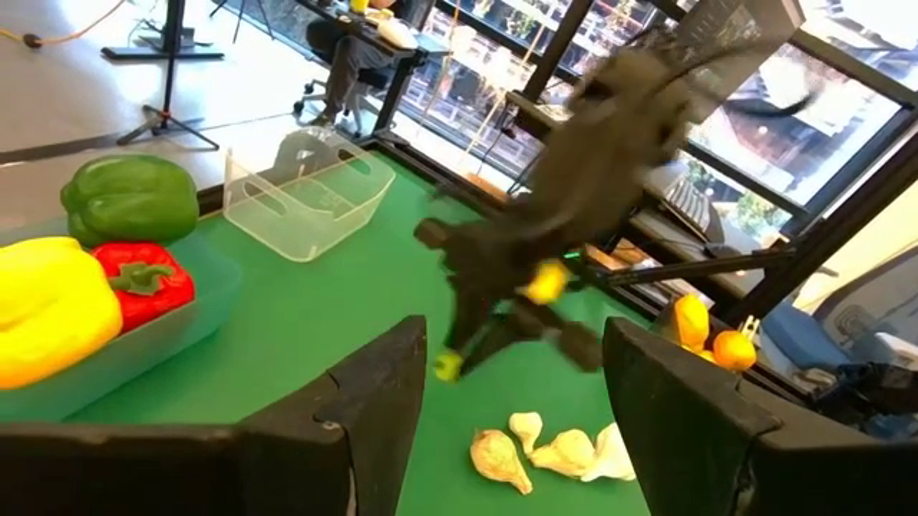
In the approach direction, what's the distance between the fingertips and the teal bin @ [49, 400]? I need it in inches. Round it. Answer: Approx. 6 inches.
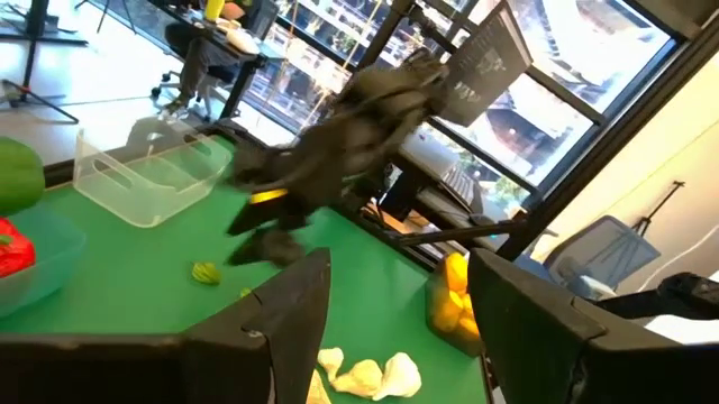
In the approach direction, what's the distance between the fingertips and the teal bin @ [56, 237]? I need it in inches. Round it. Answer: Approx. 9 inches.
